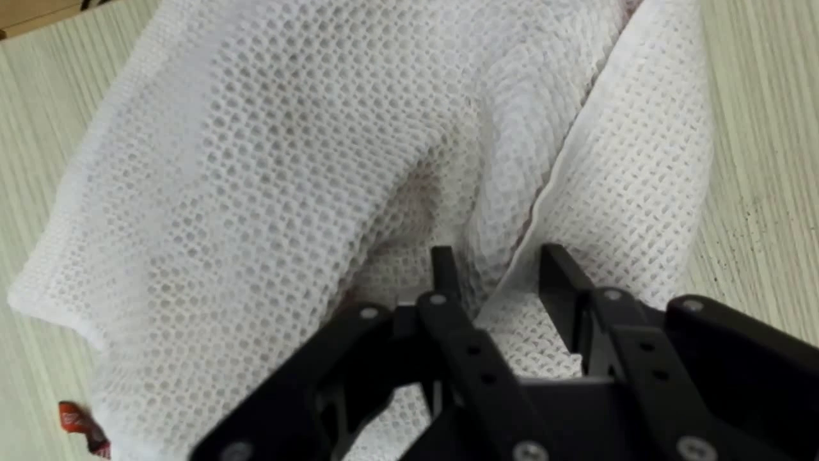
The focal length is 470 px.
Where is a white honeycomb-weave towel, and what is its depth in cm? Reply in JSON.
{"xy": [328, 135], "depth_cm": 16.8}
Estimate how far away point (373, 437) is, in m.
0.171
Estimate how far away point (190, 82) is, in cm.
17.2
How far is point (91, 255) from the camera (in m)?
0.204
